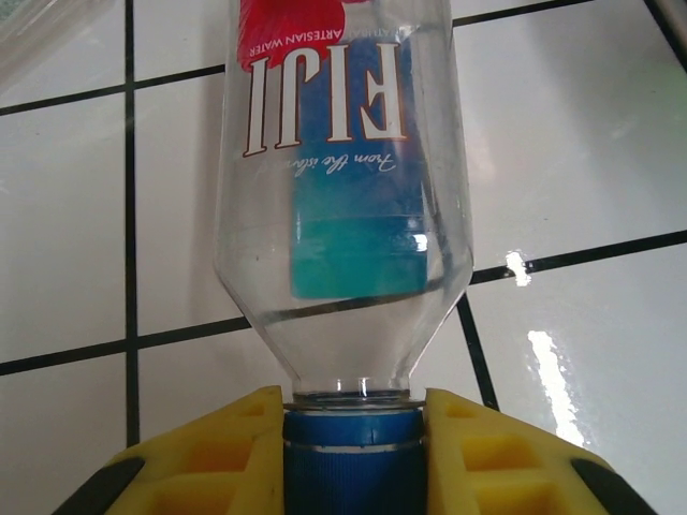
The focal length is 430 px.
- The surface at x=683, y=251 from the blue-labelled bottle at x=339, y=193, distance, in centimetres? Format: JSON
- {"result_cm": 11.1}
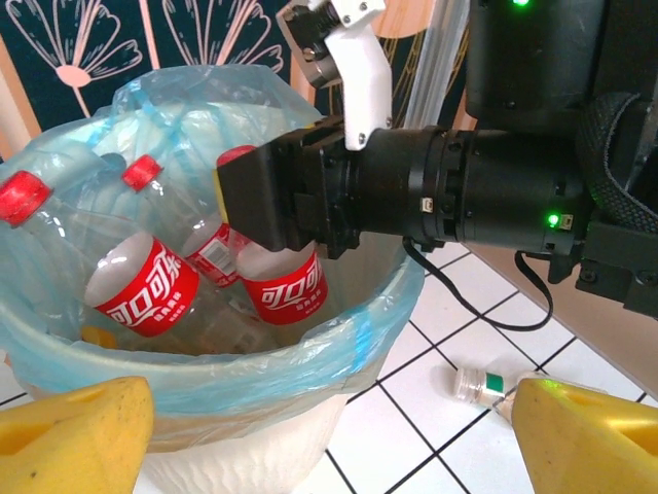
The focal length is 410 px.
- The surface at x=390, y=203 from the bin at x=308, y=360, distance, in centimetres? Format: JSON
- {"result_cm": 8.3}
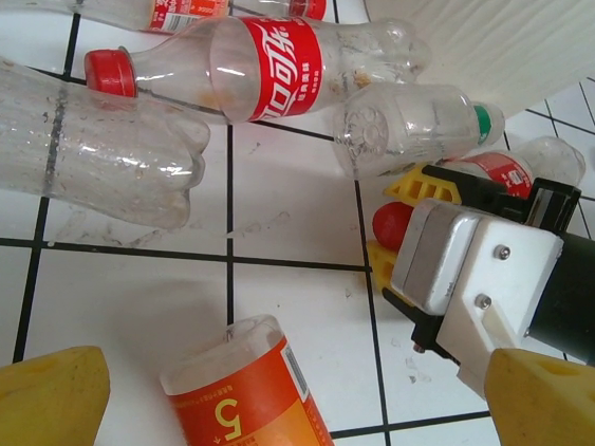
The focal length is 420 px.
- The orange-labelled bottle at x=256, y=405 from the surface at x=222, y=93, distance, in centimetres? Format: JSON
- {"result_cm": 16.7}
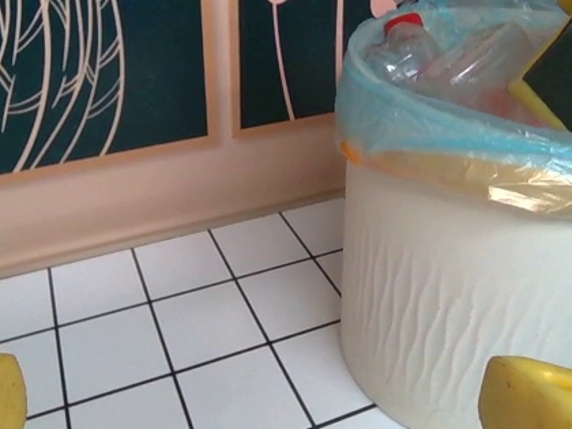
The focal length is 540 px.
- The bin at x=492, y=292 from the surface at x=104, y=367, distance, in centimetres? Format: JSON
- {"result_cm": 35.8}
